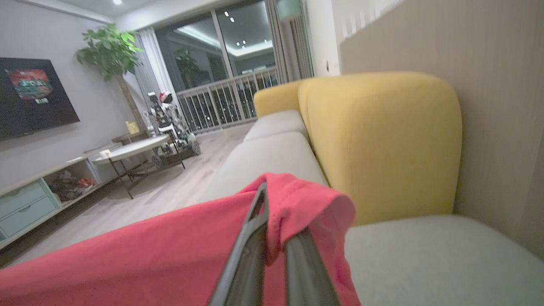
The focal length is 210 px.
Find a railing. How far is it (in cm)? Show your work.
Location: (218, 106)
Opposite edges: (225, 80), (237, 124)
Apparent size = √((237 − 225)² + (124 − 80)²) = 46 px
Real size ≈ 82.8 cm
Depth = focal length × real size ÷ apparent size = 210 × 82.8 ÷ 46 = 378.0 cm
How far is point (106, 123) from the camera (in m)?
2.90
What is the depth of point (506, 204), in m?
0.44
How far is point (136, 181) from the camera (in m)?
2.59
